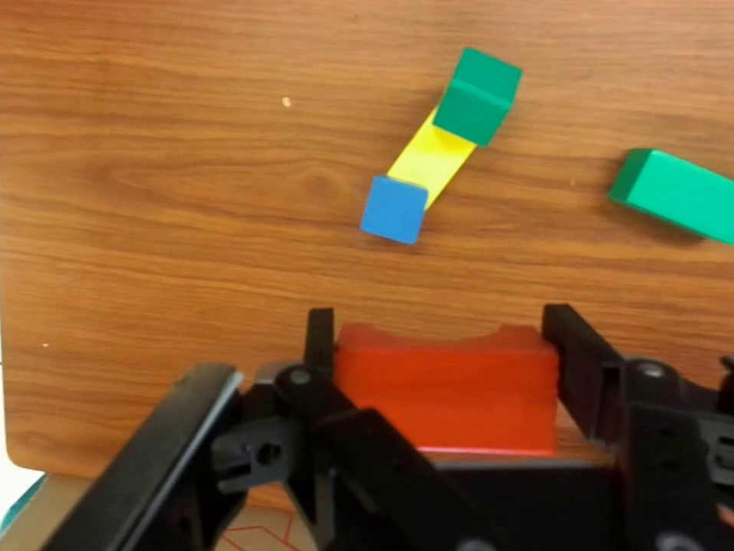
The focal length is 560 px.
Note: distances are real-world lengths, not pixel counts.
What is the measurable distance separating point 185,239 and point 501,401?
249mm

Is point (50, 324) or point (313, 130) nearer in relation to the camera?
point (313, 130)

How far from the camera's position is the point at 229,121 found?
32.7 cm

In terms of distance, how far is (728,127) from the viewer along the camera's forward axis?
1.023 ft

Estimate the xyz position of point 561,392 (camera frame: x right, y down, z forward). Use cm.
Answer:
(5.2, 3.2, 15.3)

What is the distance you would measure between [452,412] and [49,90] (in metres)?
0.315

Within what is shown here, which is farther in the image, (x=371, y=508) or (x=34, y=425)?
(x=34, y=425)

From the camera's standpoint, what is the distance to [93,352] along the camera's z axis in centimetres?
36.7

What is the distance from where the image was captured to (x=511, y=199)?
0.325 metres

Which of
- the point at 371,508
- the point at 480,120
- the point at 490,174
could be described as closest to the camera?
the point at 371,508

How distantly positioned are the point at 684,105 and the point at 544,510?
0.297 m

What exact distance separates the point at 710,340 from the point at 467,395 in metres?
0.251

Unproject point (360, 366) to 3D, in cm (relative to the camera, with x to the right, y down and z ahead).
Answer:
(-0.2, 2.5, 15.3)

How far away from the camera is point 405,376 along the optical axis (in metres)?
0.153

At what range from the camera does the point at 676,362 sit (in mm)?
338

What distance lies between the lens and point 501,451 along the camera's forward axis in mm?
153

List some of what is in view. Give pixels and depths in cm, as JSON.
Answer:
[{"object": "counter", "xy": [166, 230], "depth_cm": 34.4}, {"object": "blue cube", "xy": [394, 208], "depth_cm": 28.5}, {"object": "long yellow block", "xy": [430, 162], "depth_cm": 30.9}, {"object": "orange block", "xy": [448, 399], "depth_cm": 15.3}]

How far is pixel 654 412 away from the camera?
102 millimetres
